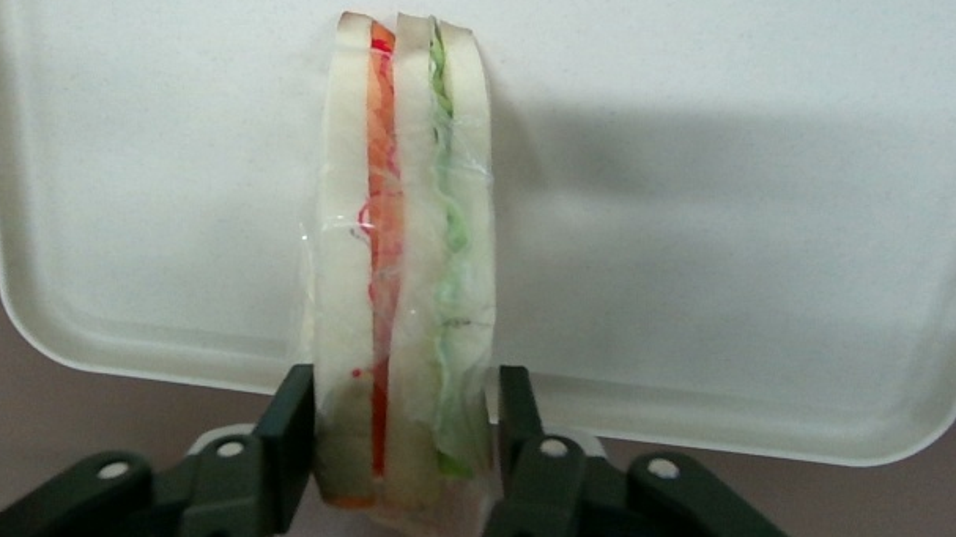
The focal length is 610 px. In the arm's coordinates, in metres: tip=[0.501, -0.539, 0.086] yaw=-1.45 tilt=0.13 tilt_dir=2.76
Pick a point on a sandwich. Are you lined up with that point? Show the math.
Sandwich: at (403, 270)
Where the gripper would land: (412, 394)
Error right in the image ≈ 0.001 m
Error up in the image ≈ 0.038 m
Image right, in the arm's axes = (cos(yaw), sin(yaw)) = (cos(-1.45), sin(-1.45)) = (0.121, -0.993)
Image up, in the arm's axes = (-sin(yaw), cos(yaw)) = (0.993, 0.121)
Move = error right · image right + error up · image up = 0.001 · (0.121, -0.993) + 0.038 · (0.993, 0.121) = (0.038, 0.004) m
Goal = tip + move = (0.501, -0.539) + (0.038, 0.004) = (0.539, -0.535) m
Distance to move = √(0.038² + 0.004²) = 0.038 m
Lined up (within 0.02 m)? 0.038 ≥ 0.02, so no
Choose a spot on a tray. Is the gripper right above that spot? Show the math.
Tray: at (707, 2)
Where the gripper would land: (412, 394)
Error right in the image ≈ 0.092 m
Error up in the image ≈ 0.101 m
Image right, in the arm's axes = (cos(yaw), sin(yaw)) = (cos(-1.45), sin(-1.45)) = (0.121, -0.993)
Image up, in the arm's axes = (-sin(yaw), cos(yaw)) = (0.993, 0.121)
Move = error right · image right + error up · image up = 0.092 · (0.121, -0.993) + 0.101 · (0.993, 0.121) = (0.111, -0.079) m
Goal = tip + move = (0.501, -0.539) + (0.111, -0.079) = (0.612, -0.618) m
Distance to move = √(0.111² + (-0.079)²) = 0.136 m
Lined up (within 0.02 m)? 0.136 ≥ 0.02, so no
